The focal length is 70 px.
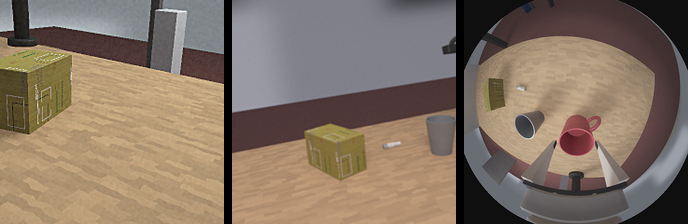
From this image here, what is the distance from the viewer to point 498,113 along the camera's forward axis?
251 mm

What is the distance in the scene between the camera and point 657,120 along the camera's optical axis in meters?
0.96

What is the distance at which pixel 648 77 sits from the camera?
0.19 m

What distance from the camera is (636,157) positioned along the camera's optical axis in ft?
4.00

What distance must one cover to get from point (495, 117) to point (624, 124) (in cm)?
68.3

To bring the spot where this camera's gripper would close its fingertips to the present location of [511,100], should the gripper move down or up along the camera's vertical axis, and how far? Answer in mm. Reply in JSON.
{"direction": "up", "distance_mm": 111}

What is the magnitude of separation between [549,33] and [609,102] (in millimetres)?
1431

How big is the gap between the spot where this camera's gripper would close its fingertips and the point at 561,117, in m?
0.12

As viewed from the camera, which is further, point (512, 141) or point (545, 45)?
point (512, 141)

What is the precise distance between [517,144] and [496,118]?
214 millimetres

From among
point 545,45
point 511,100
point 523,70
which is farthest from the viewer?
point 511,100

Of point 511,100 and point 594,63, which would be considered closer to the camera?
point 594,63

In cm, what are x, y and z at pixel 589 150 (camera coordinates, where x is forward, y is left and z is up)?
(16.3, -3.2, -9.3)

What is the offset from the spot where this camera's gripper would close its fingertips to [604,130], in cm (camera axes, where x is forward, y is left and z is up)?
(11.1, -10.3, -0.5)

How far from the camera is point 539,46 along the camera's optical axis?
17.9 centimetres

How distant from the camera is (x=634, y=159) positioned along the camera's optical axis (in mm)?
1241

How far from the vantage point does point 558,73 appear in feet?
0.68

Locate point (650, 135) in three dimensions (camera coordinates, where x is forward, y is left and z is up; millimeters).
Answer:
(1055, -1746, -551)

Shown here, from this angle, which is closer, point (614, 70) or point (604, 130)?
point (614, 70)

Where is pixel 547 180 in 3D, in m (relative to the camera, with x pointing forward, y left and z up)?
(1.543, 0.912, -2.218)

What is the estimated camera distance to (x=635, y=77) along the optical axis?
7.78 inches

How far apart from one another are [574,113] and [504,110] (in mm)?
343

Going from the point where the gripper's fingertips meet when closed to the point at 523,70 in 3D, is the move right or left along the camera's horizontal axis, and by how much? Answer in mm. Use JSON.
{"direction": "left", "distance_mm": 201}

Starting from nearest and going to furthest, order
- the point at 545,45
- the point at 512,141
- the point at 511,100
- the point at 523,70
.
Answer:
the point at 545,45 → the point at 523,70 → the point at 511,100 → the point at 512,141

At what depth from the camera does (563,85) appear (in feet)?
0.71

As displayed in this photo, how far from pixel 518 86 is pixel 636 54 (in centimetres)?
162.6

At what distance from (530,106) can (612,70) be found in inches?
12.23
